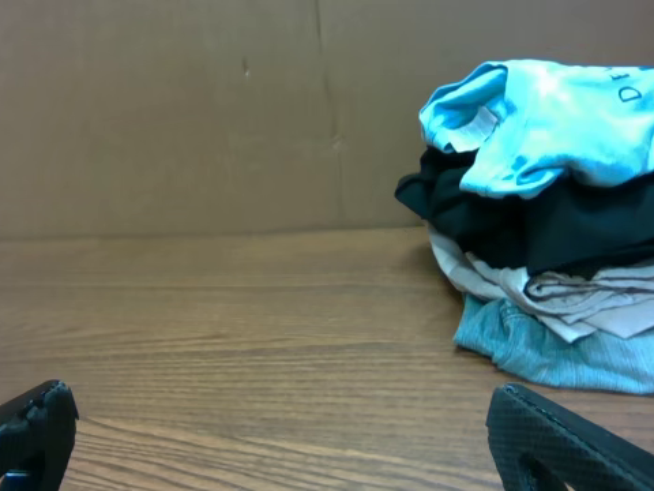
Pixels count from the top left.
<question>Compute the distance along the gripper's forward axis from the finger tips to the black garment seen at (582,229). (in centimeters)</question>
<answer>19.6</answer>
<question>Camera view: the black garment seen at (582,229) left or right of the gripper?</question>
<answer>right</answer>
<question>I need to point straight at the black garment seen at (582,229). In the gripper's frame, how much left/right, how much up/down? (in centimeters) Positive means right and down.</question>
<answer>(19.7, 4.0)</answer>
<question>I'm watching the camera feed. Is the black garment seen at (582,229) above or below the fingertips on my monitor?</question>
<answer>above</answer>
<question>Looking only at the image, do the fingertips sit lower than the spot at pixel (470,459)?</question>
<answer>no</answer>
